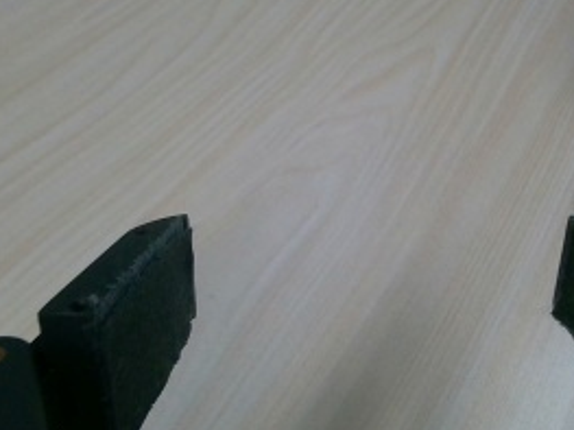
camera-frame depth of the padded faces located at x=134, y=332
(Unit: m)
0.074 m or so.
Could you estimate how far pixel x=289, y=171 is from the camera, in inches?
About 8.9 in.
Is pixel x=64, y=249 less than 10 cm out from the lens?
No
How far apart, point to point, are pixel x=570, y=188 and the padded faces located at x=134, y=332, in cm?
Approximately 20.9 cm.
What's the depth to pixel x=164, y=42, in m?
Its depth is about 0.283 m.
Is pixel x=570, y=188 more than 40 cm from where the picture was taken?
No
